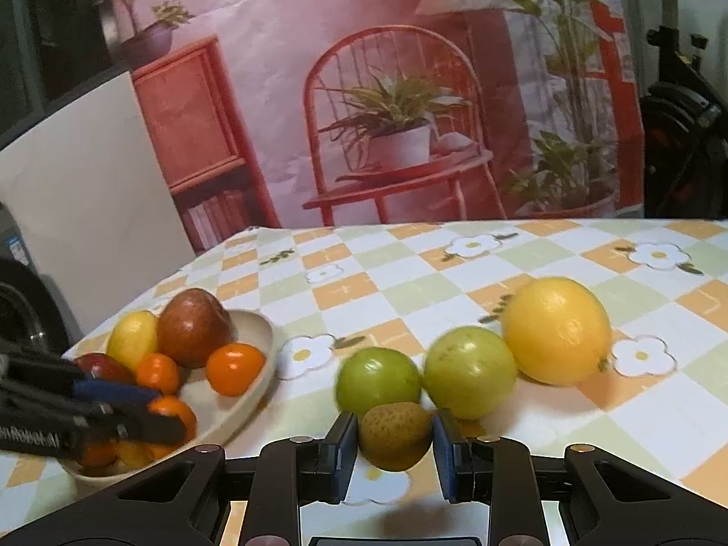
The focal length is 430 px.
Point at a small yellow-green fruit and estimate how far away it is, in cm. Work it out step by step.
Location: (393, 438)
Edge pixels: (395, 403), (395, 471)
Size in the image = 471 - 403 = 68 px
Actual size ~ 2.3 cm
Depth = focal length * actual size / size in the image = 430 * 2.3 / 68 = 14.5 cm
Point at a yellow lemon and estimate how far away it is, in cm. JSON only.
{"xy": [133, 338], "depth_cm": 30.2}
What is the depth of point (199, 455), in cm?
8.8
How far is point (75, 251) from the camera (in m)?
1.08
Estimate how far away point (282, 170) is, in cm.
87.5
